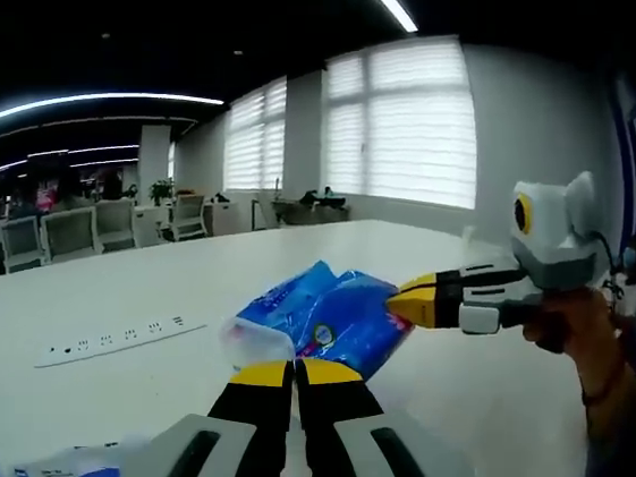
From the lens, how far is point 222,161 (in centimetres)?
435.8

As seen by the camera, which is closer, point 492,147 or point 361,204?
point 492,147

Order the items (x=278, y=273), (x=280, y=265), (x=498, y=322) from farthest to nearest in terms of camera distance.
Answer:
(x=280, y=265), (x=278, y=273), (x=498, y=322)

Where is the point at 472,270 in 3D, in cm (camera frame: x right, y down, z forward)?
(12.9, 2.5, 16.8)

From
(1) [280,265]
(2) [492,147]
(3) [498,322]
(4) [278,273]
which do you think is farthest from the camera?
(2) [492,147]

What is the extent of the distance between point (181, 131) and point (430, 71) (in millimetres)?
5998

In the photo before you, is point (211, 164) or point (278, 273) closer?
point (278, 273)

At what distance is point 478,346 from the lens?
28.6cm

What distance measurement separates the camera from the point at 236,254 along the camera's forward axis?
2.373 ft

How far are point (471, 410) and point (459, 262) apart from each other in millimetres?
710

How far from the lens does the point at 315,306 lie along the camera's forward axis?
6.40 inches

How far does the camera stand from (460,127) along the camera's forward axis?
168.0 cm

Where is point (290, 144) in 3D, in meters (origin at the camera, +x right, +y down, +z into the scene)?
(-0.353, -1.265, 3.020)

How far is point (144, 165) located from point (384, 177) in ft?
17.205

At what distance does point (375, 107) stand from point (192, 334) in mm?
2588

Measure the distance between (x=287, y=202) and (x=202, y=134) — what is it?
415.4 centimetres

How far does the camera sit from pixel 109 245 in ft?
4.782

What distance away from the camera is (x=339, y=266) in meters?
0.663

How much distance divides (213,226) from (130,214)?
4.351 ft

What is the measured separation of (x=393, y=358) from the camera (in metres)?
0.279

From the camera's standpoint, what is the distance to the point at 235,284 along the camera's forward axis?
19.33 inches

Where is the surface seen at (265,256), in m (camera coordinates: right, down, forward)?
(-0.160, 0.056, 0.721)

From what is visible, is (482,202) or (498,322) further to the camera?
(482,202)
